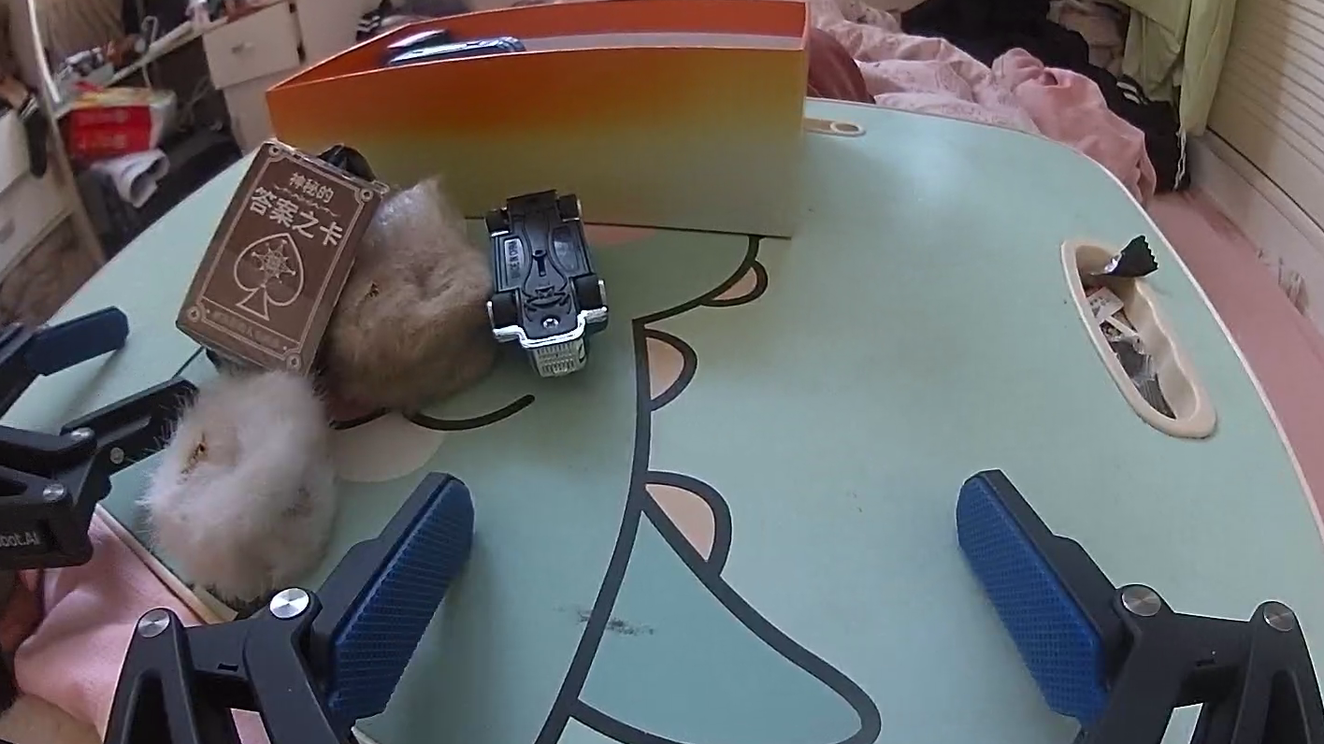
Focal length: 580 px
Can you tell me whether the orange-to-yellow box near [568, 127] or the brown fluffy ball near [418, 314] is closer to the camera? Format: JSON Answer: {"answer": "brown fluffy ball"}
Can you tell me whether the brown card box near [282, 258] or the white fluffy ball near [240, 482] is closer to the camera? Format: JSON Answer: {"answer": "white fluffy ball"}
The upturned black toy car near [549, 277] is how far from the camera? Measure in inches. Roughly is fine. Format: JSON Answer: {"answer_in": 6}
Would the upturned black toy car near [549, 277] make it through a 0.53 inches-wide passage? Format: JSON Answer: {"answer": false}
